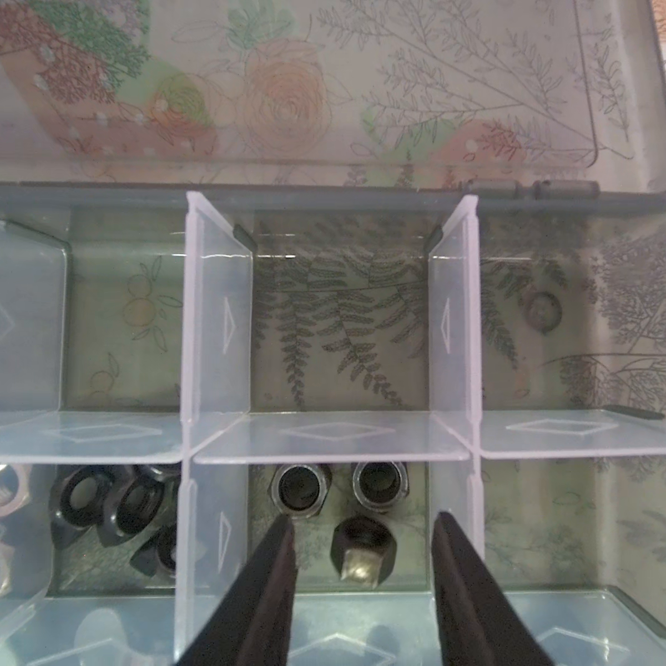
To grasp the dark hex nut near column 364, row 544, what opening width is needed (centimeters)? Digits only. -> 2.4
